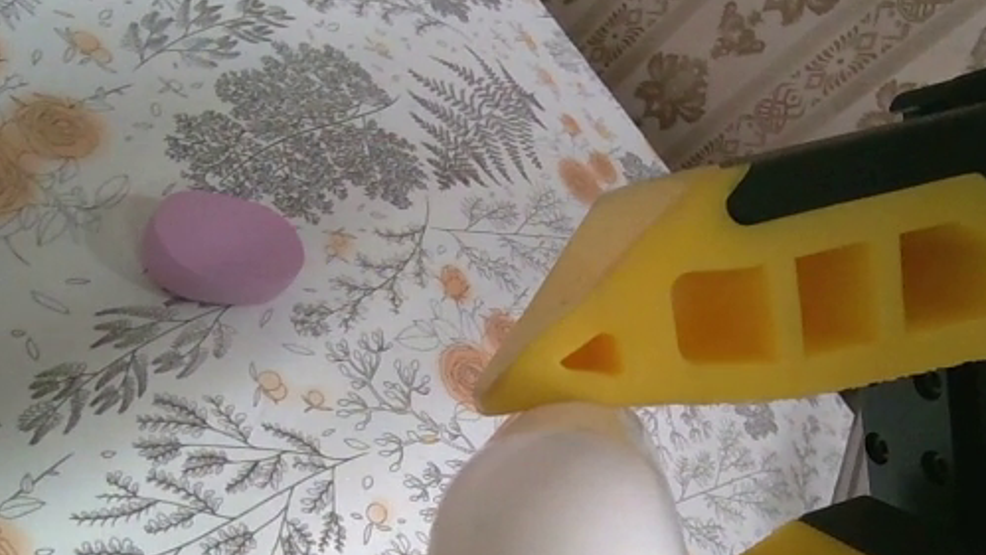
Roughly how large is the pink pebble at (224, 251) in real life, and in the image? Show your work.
Real span ≈ 5.7 cm
Edges: (148, 232), (299, 270)
Span in pixels = sqrt((299 - 148)^2 + (270 - 232)^2) = 156 px
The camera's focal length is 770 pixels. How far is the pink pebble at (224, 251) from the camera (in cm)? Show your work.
Distance = focal length * real span / span in pixels = 770 * 5.7 / 156 = 28.1 cm
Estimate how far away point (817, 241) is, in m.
0.079
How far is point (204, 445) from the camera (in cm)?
28.3
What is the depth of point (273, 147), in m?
0.369
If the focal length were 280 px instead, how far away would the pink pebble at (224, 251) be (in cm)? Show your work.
Distance = focal length * real span / span in pixels = 280 * 5.7 / 156 = 10.2 cm
